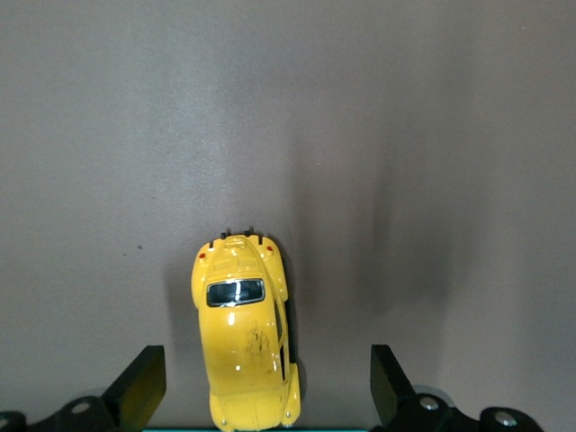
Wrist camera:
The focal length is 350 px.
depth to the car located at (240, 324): 143 millimeters
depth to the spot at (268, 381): 149 millimeters
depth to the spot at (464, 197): 168 millimeters
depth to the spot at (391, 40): 153 millimeters
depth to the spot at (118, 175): 161 millimeters
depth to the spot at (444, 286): 176 millimeters
